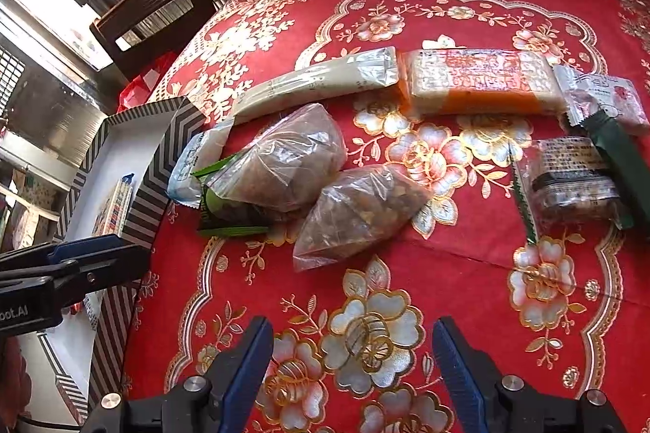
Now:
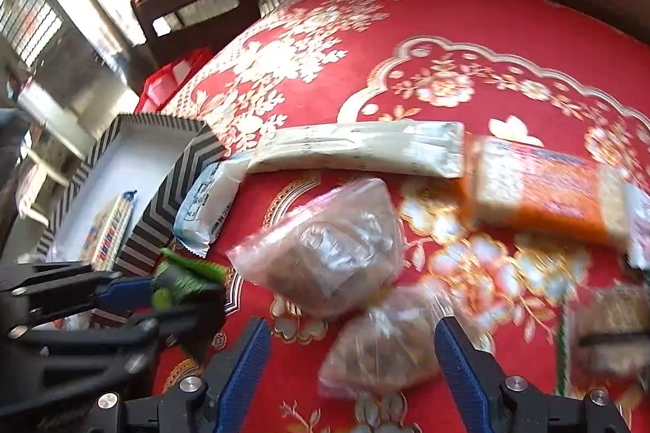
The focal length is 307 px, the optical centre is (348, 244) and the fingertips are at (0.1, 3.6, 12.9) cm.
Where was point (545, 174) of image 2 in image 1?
[471, 65]
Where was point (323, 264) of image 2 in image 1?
[276, 161]
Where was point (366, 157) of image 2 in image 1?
[319, 87]
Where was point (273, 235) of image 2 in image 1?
[240, 160]
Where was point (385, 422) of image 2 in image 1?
[373, 292]
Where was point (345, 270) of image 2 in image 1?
[294, 161]
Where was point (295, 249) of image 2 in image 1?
[254, 160]
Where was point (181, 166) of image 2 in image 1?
[170, 135]
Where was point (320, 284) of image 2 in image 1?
[278, 179]
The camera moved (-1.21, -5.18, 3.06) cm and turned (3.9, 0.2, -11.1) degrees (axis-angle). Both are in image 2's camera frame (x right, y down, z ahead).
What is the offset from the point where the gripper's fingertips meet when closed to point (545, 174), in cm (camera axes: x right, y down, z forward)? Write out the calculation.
Match in image 1: (471, 65)
Lens distortion: too large to triangulate
Estimated depth ≈ 15.1 cm
Right of the camera ≈ 11.7 cm
Down from the camera ≈ -4.1 cm
Offset = (right, down, depth) - fingertips = (11.7, -4.1, 15.1) - (0.1, 3.6, 12.9) = (11.6, -7.7, 2.2) cm
Would closing now pinch that exact spot? no
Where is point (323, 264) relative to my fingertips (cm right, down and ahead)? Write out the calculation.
Match in image 1: (276, 161)
Lens distortion: small
Corrected for the turn = (276, 161) rotated by (-3.9, -0.2, 11.1) degrees = (291, 171)
Parallax in y = 171 - 264 = -93 px
Pixels from centre = 171 - 244 = -73 px
Depth = (focal length · move down - pixels from centre · move ahead) / parallax = (307 · (-5.18) - (-73) · 3.06) / (-93) = (-1590.26 - (-223.38)) / (-93) = -1366.88 / (-93) = 14.7 cm
Right of the camera = (x - centre x) · depth / focal length = (323 - 348) · 14.7 / 307 = -1.2 cm
Down from the camera = (y - centre y) · depth / focal length = (264 - 244) · 14.7 / 307 = 1.0 cm
Offset = (right, down, depth) - fingertips = (-1.2, 1.0, 14.7) - (0.1, 3.6, 12.9) = (-1.3, -2.6, 1.8) cm
Would closing now pinch that exact spot? no
